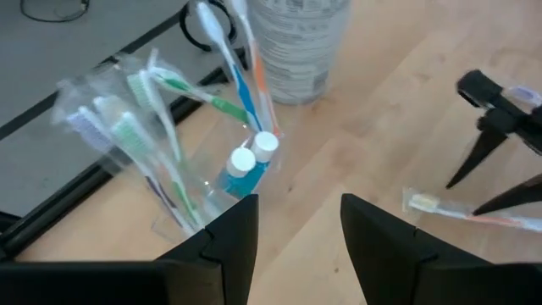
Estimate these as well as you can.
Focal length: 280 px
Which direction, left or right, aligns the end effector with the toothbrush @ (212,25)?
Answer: Left
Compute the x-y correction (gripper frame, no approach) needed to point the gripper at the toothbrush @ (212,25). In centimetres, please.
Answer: Left: 6.1 cm, up: 7.9 cm
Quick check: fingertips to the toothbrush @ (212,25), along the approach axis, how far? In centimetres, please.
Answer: 15.0 cm
